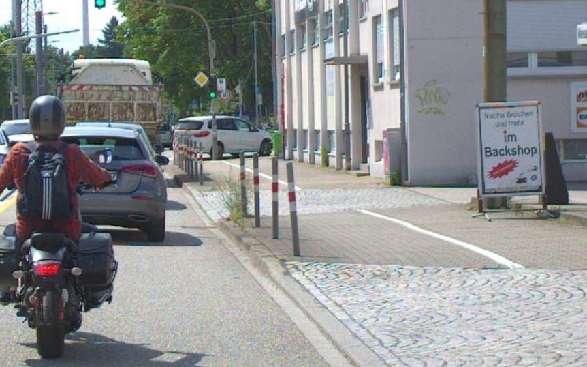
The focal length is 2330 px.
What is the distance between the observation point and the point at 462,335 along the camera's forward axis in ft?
52.3

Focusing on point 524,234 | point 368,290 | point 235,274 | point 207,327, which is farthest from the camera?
point 524,234

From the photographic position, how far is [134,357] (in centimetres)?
1473

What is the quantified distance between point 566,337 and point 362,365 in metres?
1.73

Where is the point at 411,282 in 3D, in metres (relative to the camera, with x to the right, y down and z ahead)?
(1.03, 0.86, 20.57)

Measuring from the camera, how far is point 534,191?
31.1 metres

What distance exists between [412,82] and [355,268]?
88.9 feet

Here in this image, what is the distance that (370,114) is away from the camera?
184 ft

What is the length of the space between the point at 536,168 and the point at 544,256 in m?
8.03

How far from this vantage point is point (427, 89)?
46.4 metres

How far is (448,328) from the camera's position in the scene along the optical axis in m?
16.5

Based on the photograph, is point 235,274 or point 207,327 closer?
point 207,327

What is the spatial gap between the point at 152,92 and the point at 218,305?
121 ft

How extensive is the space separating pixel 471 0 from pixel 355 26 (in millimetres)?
14249

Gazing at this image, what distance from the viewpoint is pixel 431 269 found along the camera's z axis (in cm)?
2202

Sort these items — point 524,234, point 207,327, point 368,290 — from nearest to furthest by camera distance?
point 207,327 < point 368,290 < point 524,234

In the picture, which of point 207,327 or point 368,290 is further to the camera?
point 368,290

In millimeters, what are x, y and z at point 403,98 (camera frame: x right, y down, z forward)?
(2384, -1837, 51005)

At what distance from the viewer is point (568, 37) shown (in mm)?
46453

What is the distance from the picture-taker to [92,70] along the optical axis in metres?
61.8

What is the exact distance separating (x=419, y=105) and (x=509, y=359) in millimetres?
33741

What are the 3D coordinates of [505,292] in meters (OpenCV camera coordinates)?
(1.74, 0.88, 19.29)
